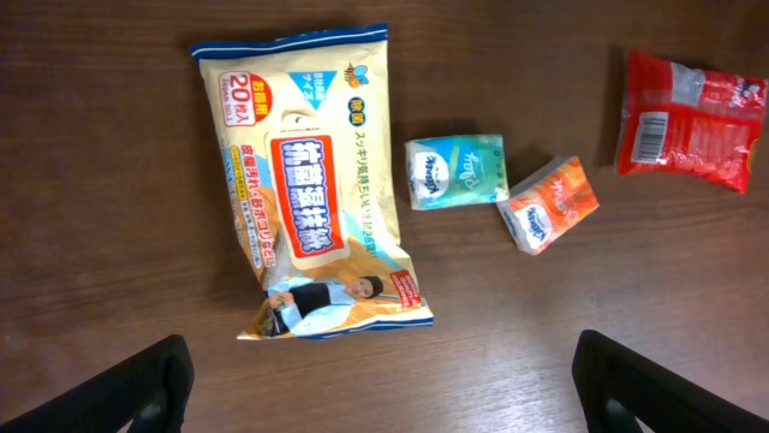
<question>Direction check: does moving the yellow wipes pack to the green packet mean going left or right in the image?</question>
<answer>right</answer>
<question>Direction in the image for moving the green packet to the yellow wipes pack? Answer up or down.</question>
<answer>up</answer>
<question>Is the green packet thinner than 0.1 m across? Write 1 for yes and 0 for no.</question>
<answer>1</answer>
